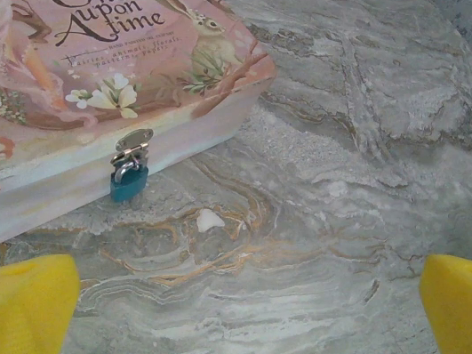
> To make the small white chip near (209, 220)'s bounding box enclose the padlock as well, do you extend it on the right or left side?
left
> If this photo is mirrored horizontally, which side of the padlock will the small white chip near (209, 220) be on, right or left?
left
